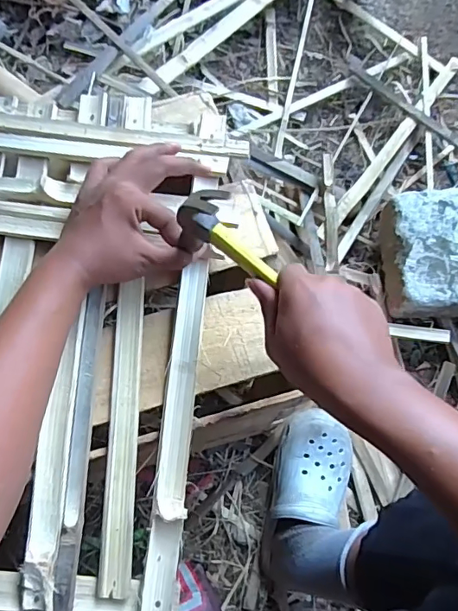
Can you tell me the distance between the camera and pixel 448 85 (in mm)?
1041

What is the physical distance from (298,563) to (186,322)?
15.56 inches

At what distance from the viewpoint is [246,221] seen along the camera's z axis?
0.532 m

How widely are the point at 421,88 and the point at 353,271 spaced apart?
400 millimetres

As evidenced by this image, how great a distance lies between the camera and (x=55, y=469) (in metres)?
0.426

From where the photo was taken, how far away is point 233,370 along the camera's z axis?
1.545ft

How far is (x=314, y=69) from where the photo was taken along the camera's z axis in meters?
1.028

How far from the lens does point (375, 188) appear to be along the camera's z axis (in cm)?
94.4

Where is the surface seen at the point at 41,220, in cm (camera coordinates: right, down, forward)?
(-19.0, -8.4, 49.4)

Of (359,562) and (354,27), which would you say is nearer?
(359,562)

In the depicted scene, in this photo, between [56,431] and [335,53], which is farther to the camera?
[335,53]

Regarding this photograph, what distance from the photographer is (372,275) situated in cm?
88.1

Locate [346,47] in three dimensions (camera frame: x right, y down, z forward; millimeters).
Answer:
(232, -508, 1047)

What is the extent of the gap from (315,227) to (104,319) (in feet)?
1.535

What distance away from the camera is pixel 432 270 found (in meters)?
0.789

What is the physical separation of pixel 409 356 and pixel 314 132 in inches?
18.08

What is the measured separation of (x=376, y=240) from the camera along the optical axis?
0.917 m

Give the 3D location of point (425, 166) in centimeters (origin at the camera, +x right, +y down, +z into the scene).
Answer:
(36.2, -25.4, 96.3)

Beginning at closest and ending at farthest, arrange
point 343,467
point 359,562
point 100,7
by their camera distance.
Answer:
point 359,562, point 343,467, point 100,7

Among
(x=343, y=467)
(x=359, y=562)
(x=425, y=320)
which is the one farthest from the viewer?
(x=425, y=320)

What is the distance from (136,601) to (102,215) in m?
0.337

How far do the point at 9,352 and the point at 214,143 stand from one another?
297 millimetres
